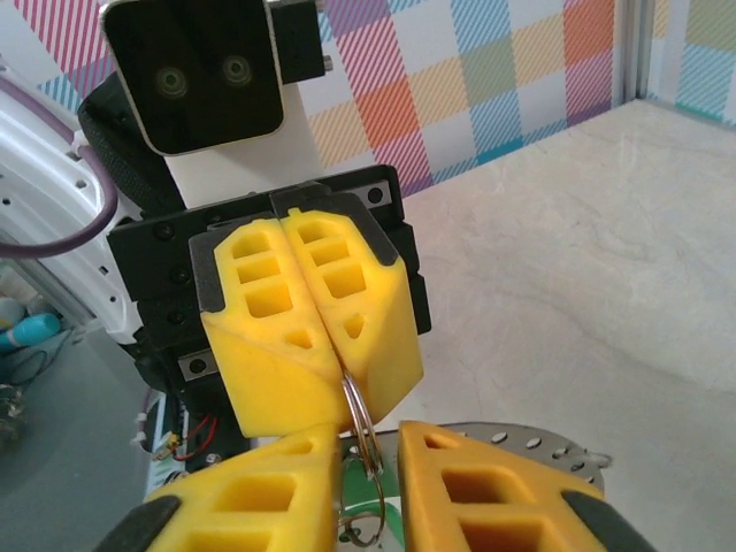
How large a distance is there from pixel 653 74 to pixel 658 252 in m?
0.425

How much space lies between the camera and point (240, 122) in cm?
14.1

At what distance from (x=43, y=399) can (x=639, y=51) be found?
1.064 meters

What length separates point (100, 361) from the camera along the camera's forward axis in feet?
2.179

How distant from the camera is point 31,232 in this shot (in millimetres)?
355

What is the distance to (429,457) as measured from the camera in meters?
0.074

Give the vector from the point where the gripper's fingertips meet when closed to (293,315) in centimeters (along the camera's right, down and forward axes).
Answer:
(-1.7, -2.7, 0.7)

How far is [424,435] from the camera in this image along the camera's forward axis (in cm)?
8.2

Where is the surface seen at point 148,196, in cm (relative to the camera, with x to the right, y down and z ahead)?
(-9.9, -3.8, 20.8)

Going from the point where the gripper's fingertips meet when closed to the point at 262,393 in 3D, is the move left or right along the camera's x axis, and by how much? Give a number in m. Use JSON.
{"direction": "left", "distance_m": 0.023}

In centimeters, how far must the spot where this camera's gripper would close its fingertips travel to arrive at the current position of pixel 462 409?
35.9

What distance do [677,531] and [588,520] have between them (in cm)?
34.6

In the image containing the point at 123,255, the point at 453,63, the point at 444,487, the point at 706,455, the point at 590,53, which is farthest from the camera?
the point at 590,53

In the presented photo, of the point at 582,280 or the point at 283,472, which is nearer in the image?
the point at 283,472

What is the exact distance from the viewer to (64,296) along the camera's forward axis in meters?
0.725

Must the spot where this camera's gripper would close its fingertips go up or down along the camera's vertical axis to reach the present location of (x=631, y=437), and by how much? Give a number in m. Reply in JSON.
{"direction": "down", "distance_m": 0.094}

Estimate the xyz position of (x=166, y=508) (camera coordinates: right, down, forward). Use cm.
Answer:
(-2.7, 3.2, 6.1)

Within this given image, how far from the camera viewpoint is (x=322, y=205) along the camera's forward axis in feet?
0.456

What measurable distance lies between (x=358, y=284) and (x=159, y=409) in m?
0.526

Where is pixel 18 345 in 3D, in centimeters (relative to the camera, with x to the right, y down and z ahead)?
(-57.3, 11.3, 74.7)

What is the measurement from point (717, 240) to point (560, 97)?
1.317ft

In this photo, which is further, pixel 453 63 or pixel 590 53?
pixel 590 53

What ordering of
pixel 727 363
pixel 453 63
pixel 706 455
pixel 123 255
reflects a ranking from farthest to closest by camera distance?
pixel 453 63, pixel 727 363, pixel 706 455, pixel 123 255

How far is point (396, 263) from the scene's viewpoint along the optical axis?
0.112 metres

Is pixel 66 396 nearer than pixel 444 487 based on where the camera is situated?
No

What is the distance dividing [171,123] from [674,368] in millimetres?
438

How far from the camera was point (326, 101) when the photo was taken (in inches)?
26.63
